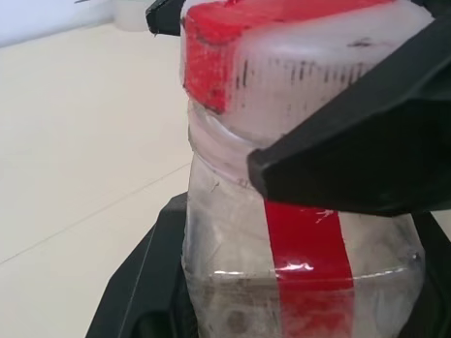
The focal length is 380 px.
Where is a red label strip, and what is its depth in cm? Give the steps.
Location: (311, 261)
Opposite edges: (280, 299), (354, 291)
Apparent span = √((354 - 280)² + (299 - 291)²) = 74 px
Physical span ≈ 1.1 cm
Distance from the camera = focal length · physical span / apparent span = 380 · 1.1 / 74 = 5.6 cm
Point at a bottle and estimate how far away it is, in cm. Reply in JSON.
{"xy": [305, 292], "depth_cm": 5.7}
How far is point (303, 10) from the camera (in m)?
0.06
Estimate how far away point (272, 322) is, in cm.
6.1
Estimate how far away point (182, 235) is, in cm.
6.9
